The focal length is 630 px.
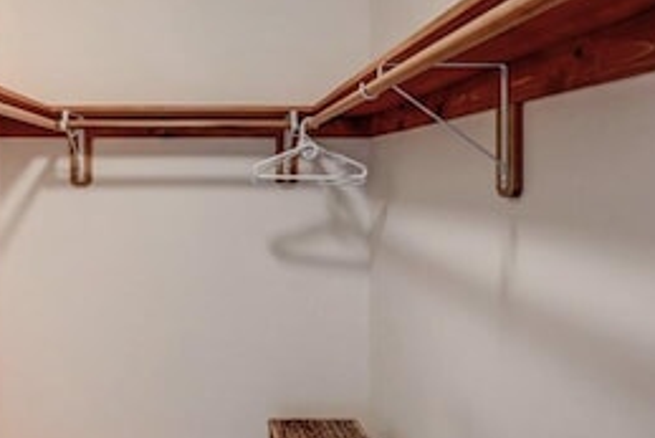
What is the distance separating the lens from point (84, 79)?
2533 millimetres

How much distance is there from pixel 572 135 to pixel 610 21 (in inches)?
9.1

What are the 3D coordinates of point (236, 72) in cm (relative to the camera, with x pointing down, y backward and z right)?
(-64, -267, -41)

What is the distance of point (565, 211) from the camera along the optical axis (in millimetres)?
1303

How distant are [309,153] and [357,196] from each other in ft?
2.22

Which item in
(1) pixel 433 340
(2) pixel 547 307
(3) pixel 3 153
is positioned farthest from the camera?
(3) pixel 3 153

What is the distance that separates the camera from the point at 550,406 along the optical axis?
4.54 ft

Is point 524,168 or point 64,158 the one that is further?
point 64,158

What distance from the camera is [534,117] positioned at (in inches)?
55.8

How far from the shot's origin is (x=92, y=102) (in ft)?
8.35

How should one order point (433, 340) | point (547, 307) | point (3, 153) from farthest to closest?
point (3, 153), point (433, 340), point (547, 307)

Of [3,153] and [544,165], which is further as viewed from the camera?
[3,153]

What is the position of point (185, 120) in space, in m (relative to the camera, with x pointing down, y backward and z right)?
(-0.39, -2.40, -0.57)

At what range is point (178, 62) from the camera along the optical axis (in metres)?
2.61

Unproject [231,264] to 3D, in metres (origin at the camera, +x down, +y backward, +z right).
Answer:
(0.18, -2.69, -0.43)

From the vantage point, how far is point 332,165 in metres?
2.77

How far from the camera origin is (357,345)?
2809 mm

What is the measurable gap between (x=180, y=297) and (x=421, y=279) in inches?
41.4

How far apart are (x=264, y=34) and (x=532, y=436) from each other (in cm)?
188

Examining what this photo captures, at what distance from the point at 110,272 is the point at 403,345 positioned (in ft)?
3.97

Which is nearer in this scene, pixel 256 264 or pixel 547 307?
pixel 547 307

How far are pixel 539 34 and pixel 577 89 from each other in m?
0.14

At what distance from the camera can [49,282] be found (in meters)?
2.54
